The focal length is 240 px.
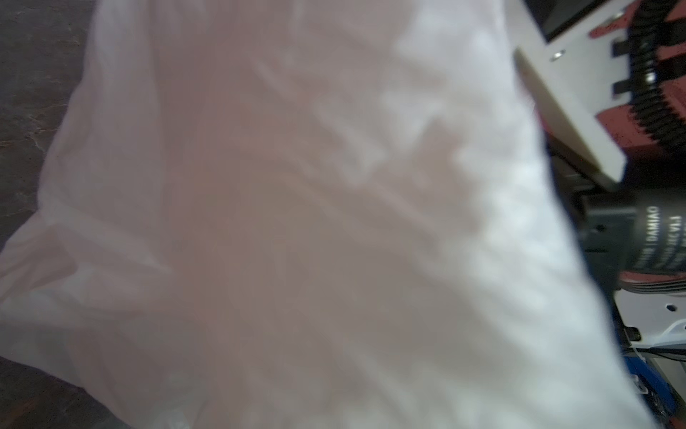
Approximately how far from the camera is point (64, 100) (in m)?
0.218

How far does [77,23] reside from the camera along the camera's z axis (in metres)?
0.250

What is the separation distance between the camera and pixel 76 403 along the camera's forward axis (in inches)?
6.39

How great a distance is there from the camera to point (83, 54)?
0.243 meters
